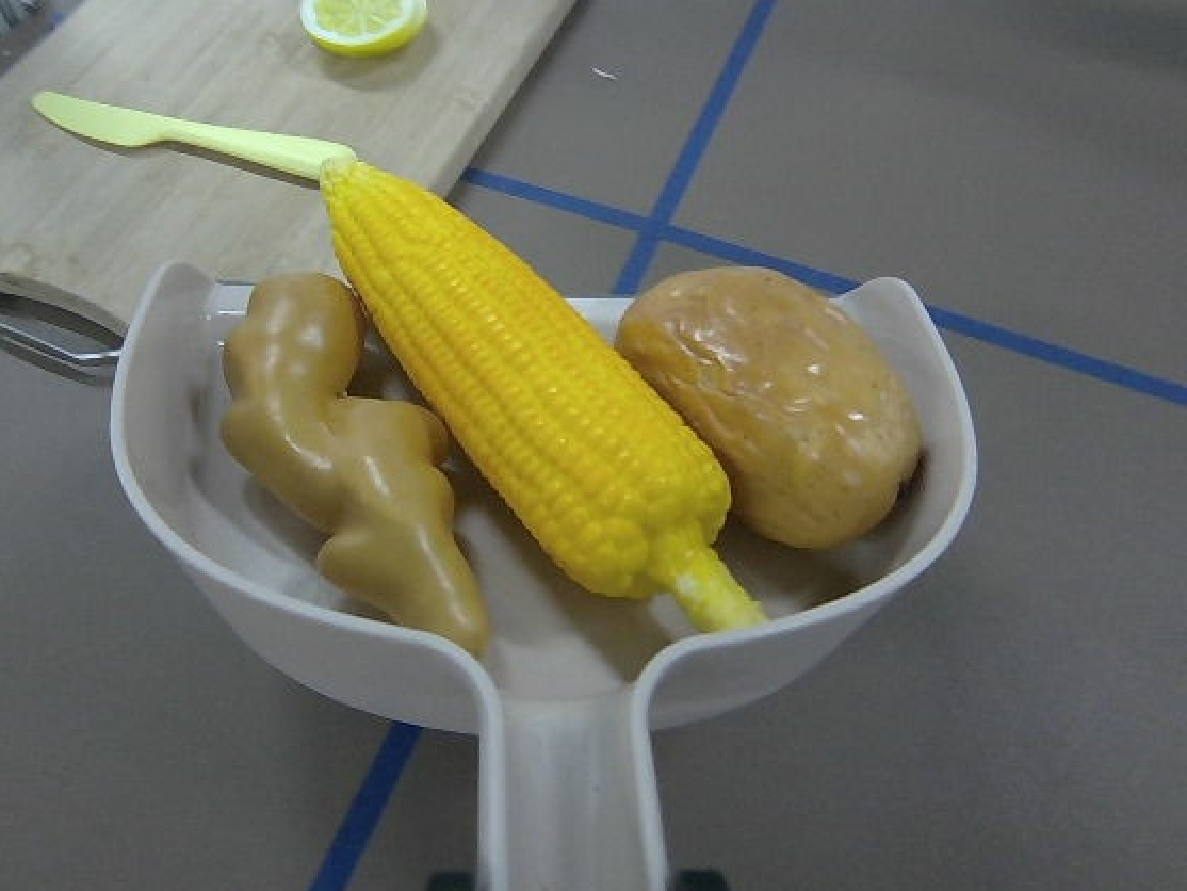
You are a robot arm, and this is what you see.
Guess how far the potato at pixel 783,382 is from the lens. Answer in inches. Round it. 9
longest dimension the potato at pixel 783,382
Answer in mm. 79
